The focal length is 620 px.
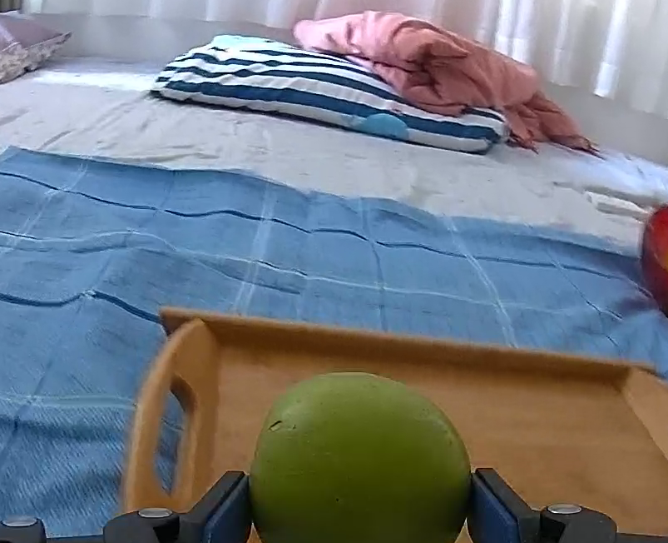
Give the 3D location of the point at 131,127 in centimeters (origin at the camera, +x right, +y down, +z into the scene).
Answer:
(-32.5, -23.5, 94.4)

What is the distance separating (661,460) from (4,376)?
0.42 metres

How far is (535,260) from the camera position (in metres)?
0.67

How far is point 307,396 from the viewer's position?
0.14 metres

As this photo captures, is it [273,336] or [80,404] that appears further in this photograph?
[273,336]

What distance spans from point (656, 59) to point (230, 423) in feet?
6.10

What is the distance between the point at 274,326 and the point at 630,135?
1733mm

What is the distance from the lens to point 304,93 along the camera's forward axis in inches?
45.50

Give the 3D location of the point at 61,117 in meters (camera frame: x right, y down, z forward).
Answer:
(-0.455, -0.266, 0.952)

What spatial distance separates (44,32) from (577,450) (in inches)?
63.66

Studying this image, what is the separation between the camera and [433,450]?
0.13 m

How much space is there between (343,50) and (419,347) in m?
1.03

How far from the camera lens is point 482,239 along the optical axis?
69.7cm

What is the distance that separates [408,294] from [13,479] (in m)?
0.35

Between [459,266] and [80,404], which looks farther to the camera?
[459,266]

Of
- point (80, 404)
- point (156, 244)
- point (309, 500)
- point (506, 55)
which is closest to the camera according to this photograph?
point (309, 500)

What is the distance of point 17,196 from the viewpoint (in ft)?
1.80

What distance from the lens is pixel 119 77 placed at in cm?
135.2

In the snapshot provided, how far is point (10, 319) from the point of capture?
387 mm

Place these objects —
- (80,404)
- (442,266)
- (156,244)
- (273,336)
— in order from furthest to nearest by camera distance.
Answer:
(442,266) > (156,244) > (273,336) > (80,404)

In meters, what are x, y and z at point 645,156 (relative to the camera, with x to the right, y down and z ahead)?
(0.984, -0.388, 1.789)

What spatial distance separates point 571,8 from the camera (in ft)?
5.28
